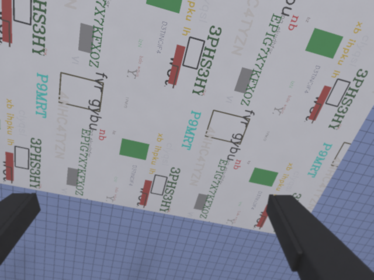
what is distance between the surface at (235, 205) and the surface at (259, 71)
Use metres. approximately 0.112 metres
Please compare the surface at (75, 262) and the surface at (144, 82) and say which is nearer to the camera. the surface at (144, 82)
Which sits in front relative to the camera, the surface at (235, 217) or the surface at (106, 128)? the surface at (106, 128)
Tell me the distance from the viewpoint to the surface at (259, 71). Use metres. approximately 0.172 metres
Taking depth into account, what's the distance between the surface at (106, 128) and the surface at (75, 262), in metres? approximately 0.142 metres
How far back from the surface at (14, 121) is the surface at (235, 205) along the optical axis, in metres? approximately 0.037 metres
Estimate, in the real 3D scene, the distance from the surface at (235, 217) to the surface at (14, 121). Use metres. approximately 0.186 metres
